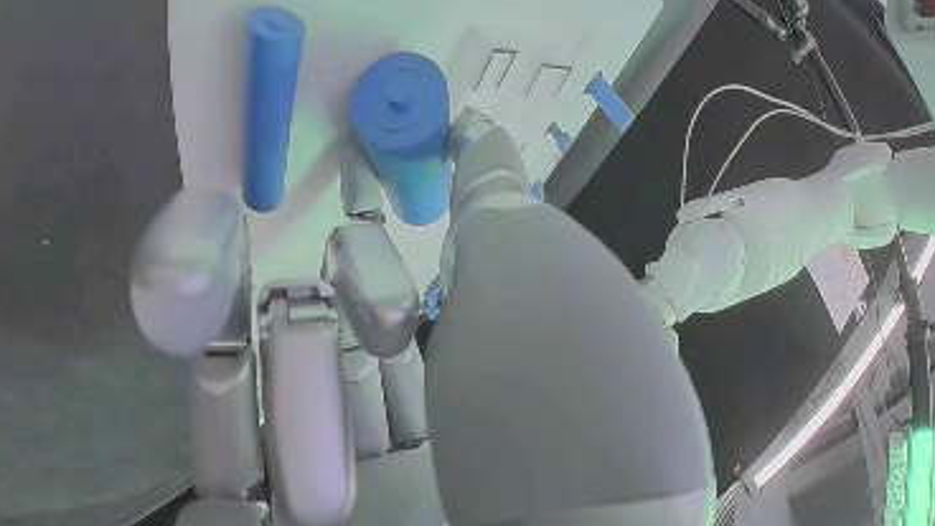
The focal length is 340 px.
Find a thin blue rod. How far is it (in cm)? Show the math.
Pixel: (270, 105)
Edges: (268, 212), (276, 9)
Apparent span = √((276 − 268)² + (212 − 9)²) = 203 px
Actual span ≈ 4.9 cm
Depth = focal length × actual span / apparent span = 340 × 4.9 / 203 = 8.2 cm
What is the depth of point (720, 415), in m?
0.833
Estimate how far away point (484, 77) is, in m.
0.143
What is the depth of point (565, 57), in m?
0.201
